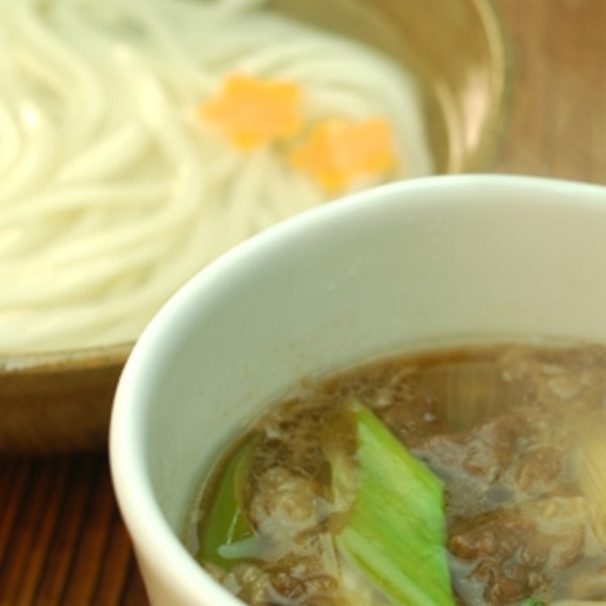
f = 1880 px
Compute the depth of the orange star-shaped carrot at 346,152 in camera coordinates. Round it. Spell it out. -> Forty-four centimetres
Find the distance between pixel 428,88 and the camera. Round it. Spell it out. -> Forty-four centimetres
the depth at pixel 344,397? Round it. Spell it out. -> Thirty-one centimetres
